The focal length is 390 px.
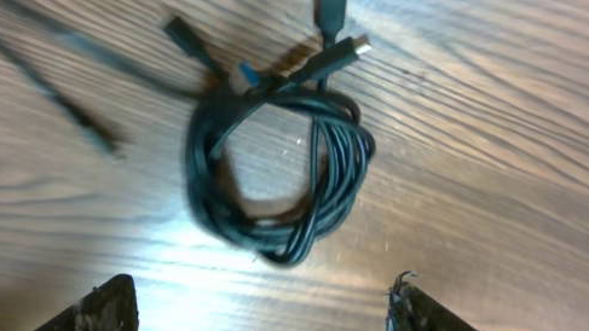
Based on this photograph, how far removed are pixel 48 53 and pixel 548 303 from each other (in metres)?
0.375

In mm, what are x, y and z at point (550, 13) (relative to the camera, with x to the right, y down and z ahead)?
(139, -83, 220)

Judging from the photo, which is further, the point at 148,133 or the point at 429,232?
the point at 429,232

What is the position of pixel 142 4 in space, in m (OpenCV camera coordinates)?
(-0.082, -0.087, 0.204)

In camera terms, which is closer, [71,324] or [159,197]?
[71,324]

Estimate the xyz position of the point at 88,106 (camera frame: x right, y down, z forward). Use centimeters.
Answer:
(-12.2, -3.5, 22.4)

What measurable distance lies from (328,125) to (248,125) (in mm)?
48

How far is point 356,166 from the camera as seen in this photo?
235 millimetres

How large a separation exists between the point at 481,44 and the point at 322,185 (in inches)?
4.72

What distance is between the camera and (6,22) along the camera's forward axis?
0.203 m

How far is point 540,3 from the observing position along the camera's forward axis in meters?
0.218

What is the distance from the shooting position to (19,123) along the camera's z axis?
0.739 ft

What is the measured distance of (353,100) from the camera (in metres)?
0.232

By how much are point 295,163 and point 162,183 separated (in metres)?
0.085

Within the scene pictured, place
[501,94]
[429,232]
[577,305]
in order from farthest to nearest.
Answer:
[577,305] > [429,232] > [501,94]

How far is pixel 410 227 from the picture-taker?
269 mm

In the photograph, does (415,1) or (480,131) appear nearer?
(415,1)

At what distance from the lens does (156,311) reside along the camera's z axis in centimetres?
28.6

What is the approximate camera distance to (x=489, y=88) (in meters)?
0.234

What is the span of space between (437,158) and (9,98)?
26.1cm

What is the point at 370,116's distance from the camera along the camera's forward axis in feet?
0.778

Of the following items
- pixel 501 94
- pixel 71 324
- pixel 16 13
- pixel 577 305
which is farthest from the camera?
pixel 577 305

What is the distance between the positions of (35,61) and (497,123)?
0.273 m
